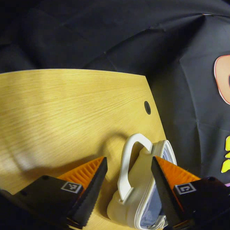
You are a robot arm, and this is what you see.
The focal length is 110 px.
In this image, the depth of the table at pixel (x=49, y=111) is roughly 0.108 metres.
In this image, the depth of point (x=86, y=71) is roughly 0.167 metres.
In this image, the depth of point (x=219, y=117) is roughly 0.344 metres.
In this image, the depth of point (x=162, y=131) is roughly 0.467 metres.
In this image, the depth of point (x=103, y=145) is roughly 0.160 metres.
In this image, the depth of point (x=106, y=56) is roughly 0.487 metres.
